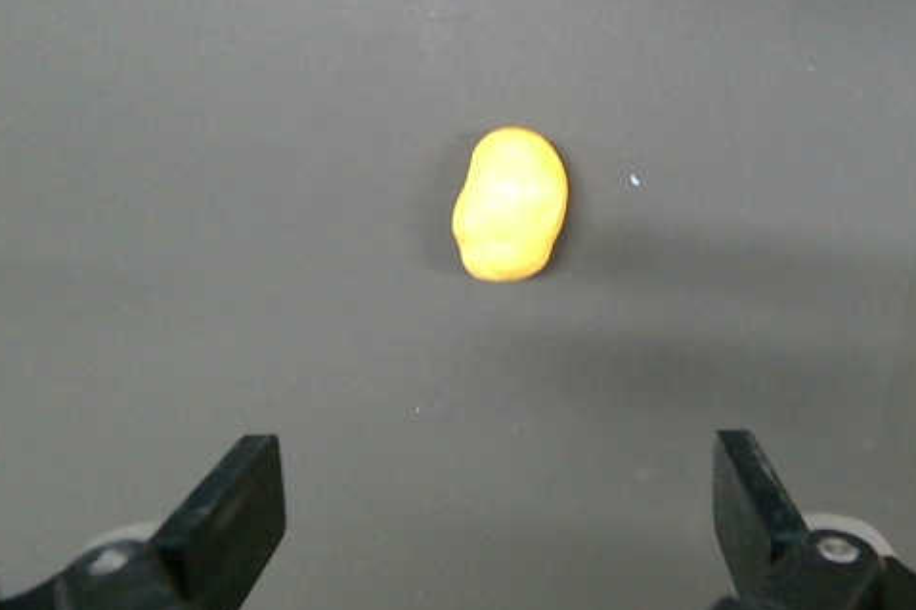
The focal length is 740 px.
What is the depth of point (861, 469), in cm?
50.5
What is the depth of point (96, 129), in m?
0.478
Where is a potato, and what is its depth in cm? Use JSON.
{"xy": [509, 203], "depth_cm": 42.9}
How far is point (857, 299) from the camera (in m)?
0.484
